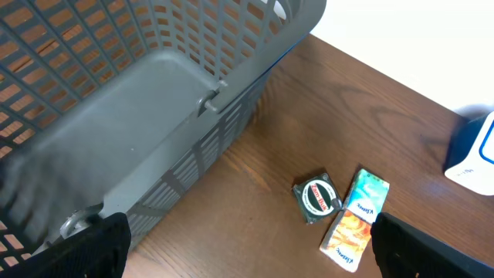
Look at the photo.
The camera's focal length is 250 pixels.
- Quick one: lateral offset from the jaws to the orange packet?
- 14.8 cm to the right
- Would the gripper still be short of the orange packet after advancing 30 cm in the direction it points?
- No
- For the gripper to line up with the orange packet, what vertical move in the tool frame is needed?
- 22.6 cm down
